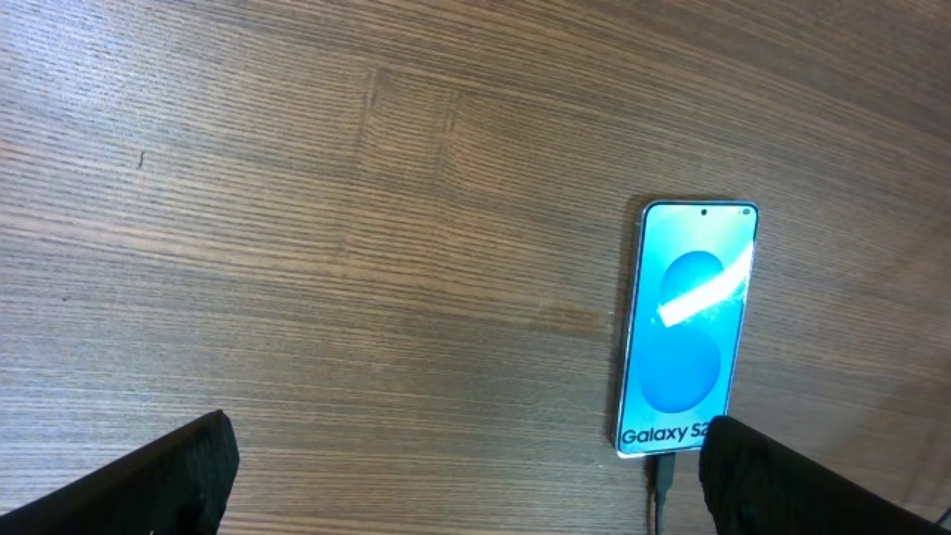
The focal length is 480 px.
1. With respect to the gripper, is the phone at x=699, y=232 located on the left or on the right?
The answer is right.
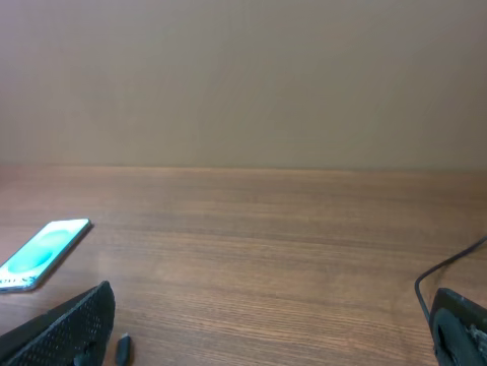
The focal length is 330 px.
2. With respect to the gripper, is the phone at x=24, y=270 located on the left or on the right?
The answer is left.
